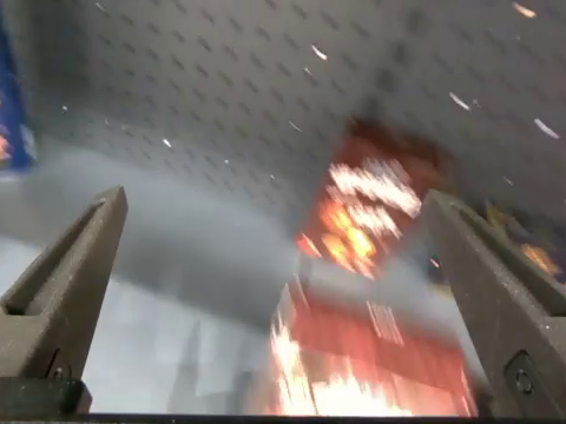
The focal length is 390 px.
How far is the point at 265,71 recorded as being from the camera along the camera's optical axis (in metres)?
0.33

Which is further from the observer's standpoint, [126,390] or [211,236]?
[211,236]

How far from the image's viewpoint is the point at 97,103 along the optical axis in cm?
38.4

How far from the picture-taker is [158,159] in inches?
15.68

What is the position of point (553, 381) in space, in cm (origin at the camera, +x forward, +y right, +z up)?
(7.5, 4.9, -3.1)

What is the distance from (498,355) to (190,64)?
32.1 cm

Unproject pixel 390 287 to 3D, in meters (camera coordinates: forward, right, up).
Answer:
(0.408, 0.110, -0.079)

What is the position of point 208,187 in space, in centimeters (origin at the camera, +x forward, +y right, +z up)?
(41.3, -8.1, 2.6)

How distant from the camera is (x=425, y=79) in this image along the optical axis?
31.0 centimetres

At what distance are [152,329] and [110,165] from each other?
0.592ft

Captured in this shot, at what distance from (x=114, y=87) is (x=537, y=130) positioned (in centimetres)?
37.6

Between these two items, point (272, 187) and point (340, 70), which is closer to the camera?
point (340, 70)

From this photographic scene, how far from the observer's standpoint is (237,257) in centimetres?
38.0

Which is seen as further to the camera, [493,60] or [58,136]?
[58,136]

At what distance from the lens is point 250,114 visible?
35.8 centimetres

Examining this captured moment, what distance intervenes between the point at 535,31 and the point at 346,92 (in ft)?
0.43

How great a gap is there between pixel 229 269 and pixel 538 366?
1.011 feet

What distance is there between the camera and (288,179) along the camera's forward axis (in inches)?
15.92

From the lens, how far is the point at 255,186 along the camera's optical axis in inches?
16.23

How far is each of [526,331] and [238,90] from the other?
307 millimetres

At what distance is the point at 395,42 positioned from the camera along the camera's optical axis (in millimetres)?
295
